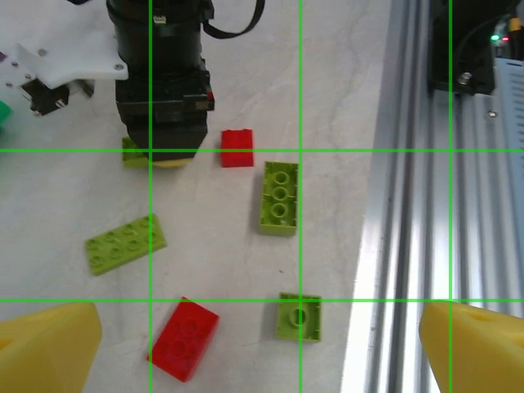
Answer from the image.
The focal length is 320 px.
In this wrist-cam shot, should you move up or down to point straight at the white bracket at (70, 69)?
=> up
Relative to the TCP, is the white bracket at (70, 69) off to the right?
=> no
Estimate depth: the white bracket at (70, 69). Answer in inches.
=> 8.2 inches
